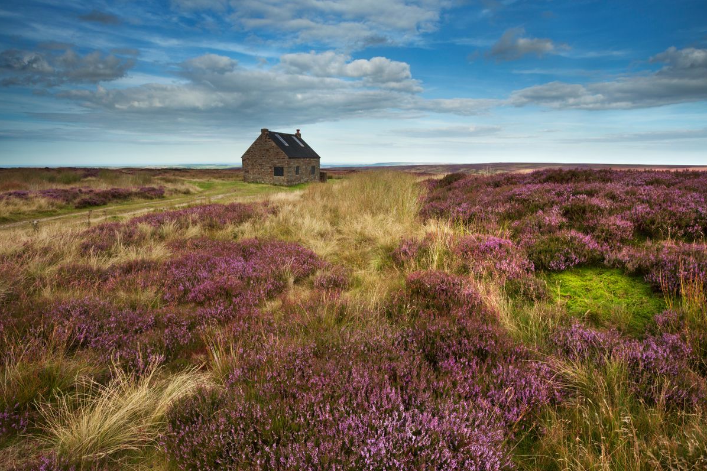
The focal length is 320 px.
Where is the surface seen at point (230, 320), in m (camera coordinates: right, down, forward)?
(-1.64, 1.12, 4.32)

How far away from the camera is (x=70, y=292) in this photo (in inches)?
189

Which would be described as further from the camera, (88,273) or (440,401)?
(88,273)

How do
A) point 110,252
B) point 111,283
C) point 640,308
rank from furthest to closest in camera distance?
point 110,252 → point 111,283 → point 640,308

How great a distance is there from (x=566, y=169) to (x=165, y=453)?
1236 centimetres

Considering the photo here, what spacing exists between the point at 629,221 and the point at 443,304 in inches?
165

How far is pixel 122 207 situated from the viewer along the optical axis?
63.1 feet

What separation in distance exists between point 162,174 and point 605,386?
57887mm

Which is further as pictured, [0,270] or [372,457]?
[0,270]

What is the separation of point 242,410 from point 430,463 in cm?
130

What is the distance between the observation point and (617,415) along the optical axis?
230cm

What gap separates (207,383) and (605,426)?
10.3ft

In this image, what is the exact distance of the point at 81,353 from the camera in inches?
129

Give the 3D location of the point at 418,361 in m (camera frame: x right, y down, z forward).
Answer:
(0.55, 1.07, 2.74)

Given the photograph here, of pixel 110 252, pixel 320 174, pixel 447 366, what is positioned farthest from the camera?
pixel 320 174

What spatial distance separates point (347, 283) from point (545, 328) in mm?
2978

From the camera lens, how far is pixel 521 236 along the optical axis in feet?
19.6

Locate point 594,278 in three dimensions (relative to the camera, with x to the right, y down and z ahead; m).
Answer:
(3.54, 0.62, 4.74)

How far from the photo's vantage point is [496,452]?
1.91 meters

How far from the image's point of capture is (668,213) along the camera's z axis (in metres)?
5.67

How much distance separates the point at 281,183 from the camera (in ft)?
131

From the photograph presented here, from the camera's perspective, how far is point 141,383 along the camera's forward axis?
9.63 feet

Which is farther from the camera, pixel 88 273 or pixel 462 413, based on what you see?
pixel 88 273
